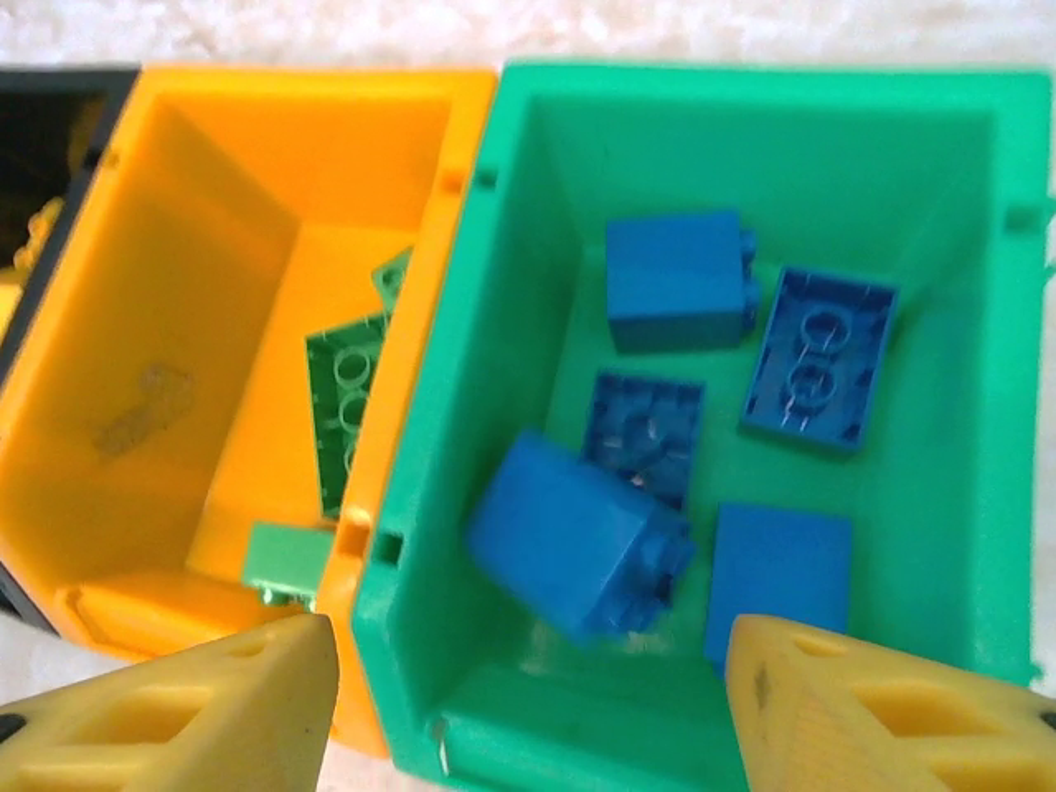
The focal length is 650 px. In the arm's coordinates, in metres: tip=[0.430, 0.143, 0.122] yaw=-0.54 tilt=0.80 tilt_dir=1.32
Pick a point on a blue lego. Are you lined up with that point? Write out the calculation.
Blue lego: at (578, 543)
Going straight down, the gripper lands at: (598, 635)
Offset right in the image ~ -0.004 m
Offset up in the image ~ 0.020 m
Image right, in the arm's axes = (cos(yaw), sin(yaw)) = (cos(-0.54), sin(-0.54)) = (0.858, -0.514)
Image up, in the arm's axes = (-sin(yaw), cos(yaw)) = (0.514, 0.858)
Move = offset right * image right + offset up * image up = -0.004 * (0.858, -0.514) + 0.020 * (0.514, 0.858) = (0.007, 0.019) m
Target = tip + move = (0.430, 0.143) + (0.007, 0.019) = (0.437, 0.162) m
Length of the move = sqrt(0.007**2 + 0.019**2) = 0.02025 m
Lined up (within 0.02 m)? 0.02025 >= 0.02, so no
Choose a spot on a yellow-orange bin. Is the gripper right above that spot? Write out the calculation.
Yellow-orange bin: at (248, 202)
Going straight down, the gripper lands at: (598, 635)
Offset right in the image ~ -0.128 m
Offset up in the image ~ 0.149 m
Image right, in the arm's axes = (cos(yaw), sin(yaw)) = (cos(-0.54), sin(-0.54)) = (0.858, -0.514)
Image up, in the arm's axes = (-sin(yaw), cos(yaw)) = (0.514, 0.858)
Move = offset right * image right + offset up * image up = -0.128 * (0.858, -0.514) + 0.149 * (0.514, 0.858) = (-0.033, 0.194) m
Target = tip + move = (0.430, 0.143) + (-0.033, 0.194) = (0.397, 0.337) m
Length of the move = sqrt((-0.033)**2 + 0.194**2) = 0.197 m
Lined up (within 0.02 m)? 0.197 >= 0.02, so no
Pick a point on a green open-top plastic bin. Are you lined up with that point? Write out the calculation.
Green open-top plastic bin: at (896, 180)
Going straight down, the gripper lands at: (598, 635)
Offset right in the image ~ 0.076 m
Offset up in the image ~ 0.104 m
Image right, in the arm's axes = (cos(yaw), sin(yaw)) = (cos(-0.54), sin(-0.54)) = (0.858, -0.514)
Image up, in the arm's axes = (-sin(yaw), cos(yaw)) = (0.514, 0.858)
Move = offset right * image right + offset up * image up = 0.076 * (0.858, -0.514) + 0.104 * (0.514, 0.858) = (0.119, 0.050) m
Target = tip + move = (0.430, 0.143) + (0.119, 0.050) = (0.549, 0.193) m
Length of the move = sqrt(0.119**2 + 0.050**2) = 0.129 m
Lined up (within 0.02 m)? 0.129 >= 0.02, so no
